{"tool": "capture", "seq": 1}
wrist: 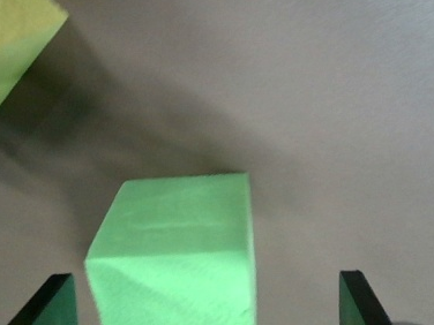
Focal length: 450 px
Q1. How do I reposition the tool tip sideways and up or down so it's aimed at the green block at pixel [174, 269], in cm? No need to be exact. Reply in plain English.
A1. It needs 1 cm left and 1 cm up.

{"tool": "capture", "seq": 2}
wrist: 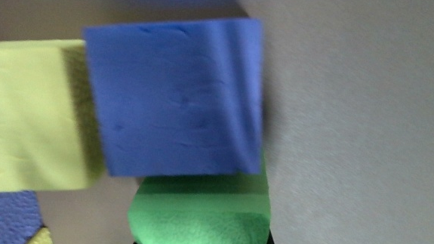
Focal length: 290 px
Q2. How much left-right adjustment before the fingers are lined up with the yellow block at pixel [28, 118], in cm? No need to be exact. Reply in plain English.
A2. Something like 7 cm left.

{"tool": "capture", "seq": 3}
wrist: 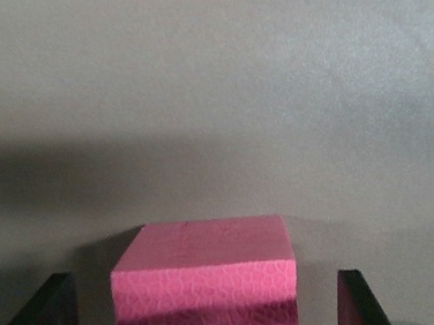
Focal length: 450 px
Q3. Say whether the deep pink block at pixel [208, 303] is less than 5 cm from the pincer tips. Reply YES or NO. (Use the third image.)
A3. YES

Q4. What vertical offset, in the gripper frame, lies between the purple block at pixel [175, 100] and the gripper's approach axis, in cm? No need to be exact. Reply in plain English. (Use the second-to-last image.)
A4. Offset is 8 cm up.

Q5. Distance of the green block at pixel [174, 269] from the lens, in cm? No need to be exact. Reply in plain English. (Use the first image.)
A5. It's about 15 cm away.

